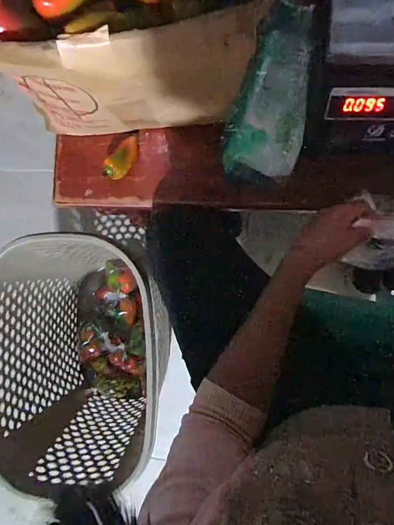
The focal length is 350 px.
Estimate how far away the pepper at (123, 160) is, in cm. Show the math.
Endpoints: (138, 138), (104, 174)
Actual size: about 7.8 cm
Apparent size = sqrt((138 - 104)^2 + (174 - 138)^2) = 50 px
Distance = focal length * actual size / apparent size = 350 * 7.8 / 50 = 54.6 cm
